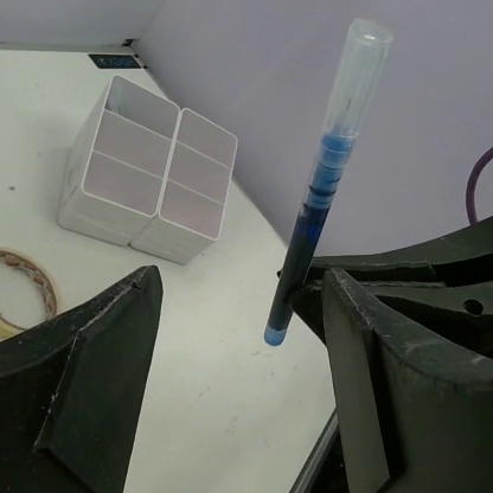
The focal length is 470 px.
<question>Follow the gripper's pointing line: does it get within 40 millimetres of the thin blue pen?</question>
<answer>no</answer>
